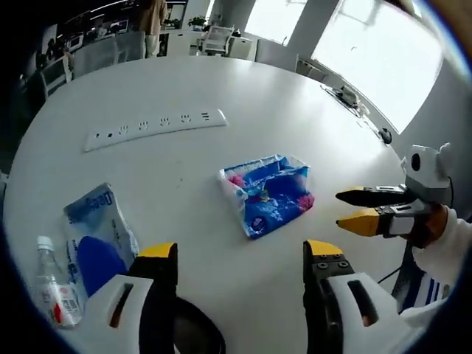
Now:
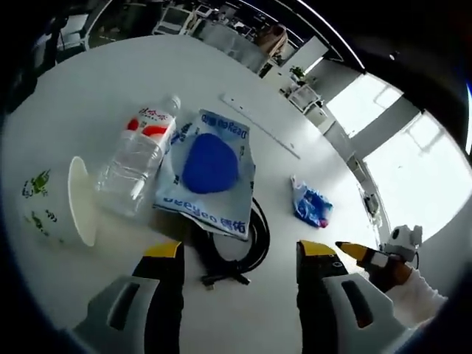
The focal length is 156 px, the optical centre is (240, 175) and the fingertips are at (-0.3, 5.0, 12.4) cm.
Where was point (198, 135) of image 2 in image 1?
[77, 248]
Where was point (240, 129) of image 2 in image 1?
[100, 196]
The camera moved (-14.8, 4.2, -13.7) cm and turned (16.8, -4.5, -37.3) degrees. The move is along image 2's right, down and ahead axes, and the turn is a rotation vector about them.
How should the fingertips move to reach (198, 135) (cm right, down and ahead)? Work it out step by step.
In image 1: (77, 248)
Lens distortion: too large to triangulate
Estimated depth ≈ 23.3 cm
Right of the camera ≈ -6.7 cm
Down from the camera ≈ -6.3 cm
From the fingertips = (right, down, depth) − fingertips = (-6.7, -6.3, 23.3) − (-0.3, 5.0, 12.4) = (-6.4, -11.3, 10.9) cm
Between the fingers? no
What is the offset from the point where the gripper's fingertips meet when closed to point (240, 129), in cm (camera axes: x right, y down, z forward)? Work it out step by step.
In image 1: (100, 196)
Lens distortion: too large to triangulate
Estimated depth ≈ 27.8 cm
Right of the camera ≈ -0.1 cm
Down from the camera ≈ -8.4 cm
From the fingertips = (right, down, depth) − fingertips = (-0.1, -8.4, 27.8) − (-0.3, 5.0, 12.4) = (0.2, -13.4, 15.4) cm
Between the fingers? no
